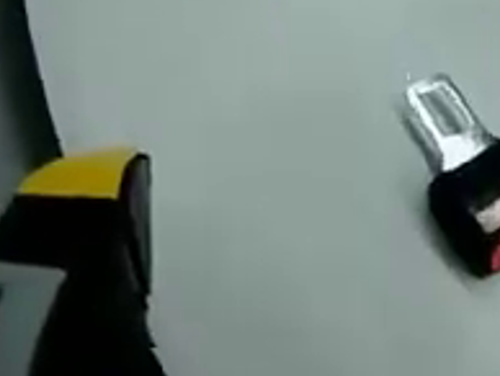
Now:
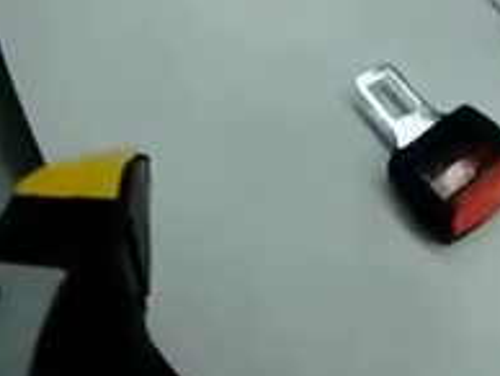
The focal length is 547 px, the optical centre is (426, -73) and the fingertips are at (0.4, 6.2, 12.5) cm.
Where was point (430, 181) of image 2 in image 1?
[475, 212]
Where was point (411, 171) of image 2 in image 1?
[454, 198]
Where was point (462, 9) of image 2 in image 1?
out of view
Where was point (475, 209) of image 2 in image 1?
out of view
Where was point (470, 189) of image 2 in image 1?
out of view
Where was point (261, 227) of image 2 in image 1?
[287, 238]
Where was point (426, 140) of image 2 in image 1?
[475, 165]
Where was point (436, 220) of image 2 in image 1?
[474, 252]
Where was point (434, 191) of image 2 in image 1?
[477, 223]
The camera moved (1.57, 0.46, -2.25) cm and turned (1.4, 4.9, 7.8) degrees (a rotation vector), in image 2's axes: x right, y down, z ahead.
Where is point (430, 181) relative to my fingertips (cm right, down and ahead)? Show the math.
Same point in image 1: (475, 212)
Lens distortion: too large to triangulate
Depth by eye ≈ 19.8 cm
Right of the camera ≈ 0.1 cm
Down from the camera ≈ 10.0 cm
Offset = (right, down, depth) − fingertips = (0.1, 10.0, 19.8) − (0.4, 6.2, 12.5) = (-0.3, 3.8, 7.3) cm
If I closed now, would that point be between the fingertips? no
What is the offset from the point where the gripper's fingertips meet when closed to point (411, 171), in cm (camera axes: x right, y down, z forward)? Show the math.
Same point in image 1: (454, 198)
Lens distortion: too large to triangulate
Depth by eye ≈ 20.3 cm
Right of the camera ≈ -0.6 cm
Down from the camera ≈ 9.8 cm
Offset = (right, down, depth) − fingertips = (-0.6, 9.8, 20.3) − (0.4, 6.2, 12.5) = (-1.0, 3.6, 7.8) cm
If I closed now, would that point be between the fingertips? no
